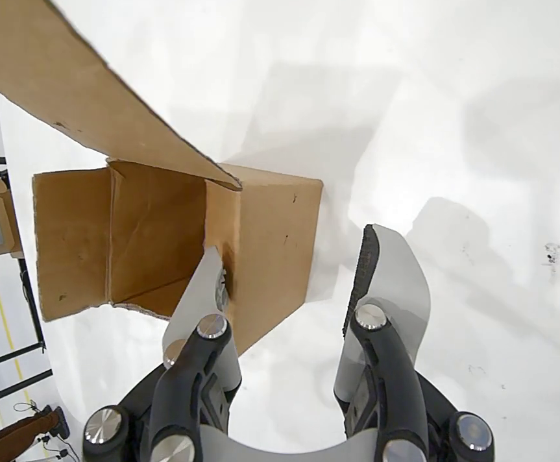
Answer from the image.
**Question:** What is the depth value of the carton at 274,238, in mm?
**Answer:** 147 mm.

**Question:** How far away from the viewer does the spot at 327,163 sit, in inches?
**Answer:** I'd say 7.0 in.

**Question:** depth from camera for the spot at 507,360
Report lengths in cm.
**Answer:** Around 13.8 cm.

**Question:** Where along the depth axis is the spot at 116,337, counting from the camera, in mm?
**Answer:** Around 335 mm.

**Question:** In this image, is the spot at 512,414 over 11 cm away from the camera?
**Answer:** yes

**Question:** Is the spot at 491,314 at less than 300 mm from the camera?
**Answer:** yes

